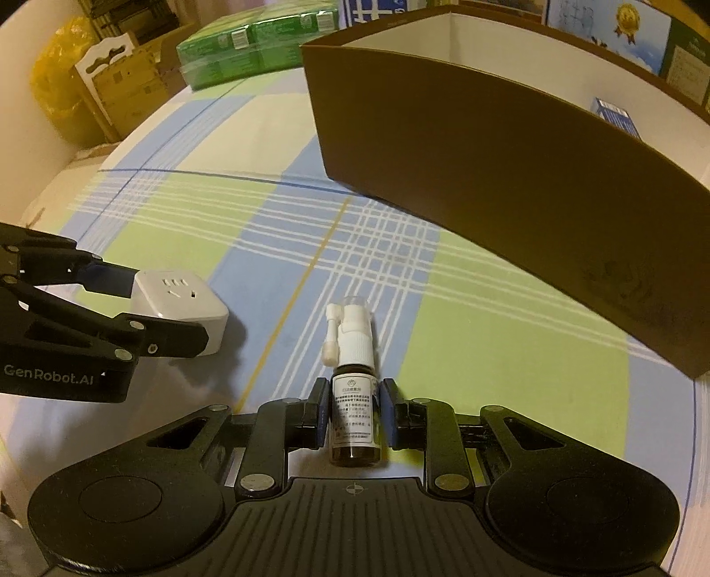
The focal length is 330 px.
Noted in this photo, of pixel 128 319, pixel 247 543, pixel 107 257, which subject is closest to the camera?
pixel 247 543

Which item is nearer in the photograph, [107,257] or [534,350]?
[534,350]

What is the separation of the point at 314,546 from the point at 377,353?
0.144 meters

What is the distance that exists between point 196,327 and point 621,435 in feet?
0.810

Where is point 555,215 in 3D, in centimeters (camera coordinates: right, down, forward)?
(11.0, -5.0, 15.3)

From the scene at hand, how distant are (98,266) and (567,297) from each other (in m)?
0.292

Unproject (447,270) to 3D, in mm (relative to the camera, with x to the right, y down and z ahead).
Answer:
(60, -24, 208)

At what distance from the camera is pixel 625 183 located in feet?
0.355

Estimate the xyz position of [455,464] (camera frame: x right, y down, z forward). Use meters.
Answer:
(0.022, 0.034, 0.064)

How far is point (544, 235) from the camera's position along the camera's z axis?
169 mm

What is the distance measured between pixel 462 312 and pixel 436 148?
0.323 ft

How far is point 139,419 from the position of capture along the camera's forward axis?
0.173 metres

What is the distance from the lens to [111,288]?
162mm

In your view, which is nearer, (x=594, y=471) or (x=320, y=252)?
(x=594, y=471)

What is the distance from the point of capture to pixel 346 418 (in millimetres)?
124

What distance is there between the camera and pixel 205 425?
78 millimetres

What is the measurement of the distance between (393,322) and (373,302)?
1.9 cm

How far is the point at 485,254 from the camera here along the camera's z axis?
21.1 cm

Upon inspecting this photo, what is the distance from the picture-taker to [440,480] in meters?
0.059

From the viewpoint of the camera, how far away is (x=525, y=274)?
0.200m

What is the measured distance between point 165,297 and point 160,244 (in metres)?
0.125

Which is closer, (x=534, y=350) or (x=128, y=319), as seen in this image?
(x=128, y=319)

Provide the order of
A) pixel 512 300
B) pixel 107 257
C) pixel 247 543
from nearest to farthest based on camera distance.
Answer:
pixel 247 543, pixel 512 300, pixel 107 257
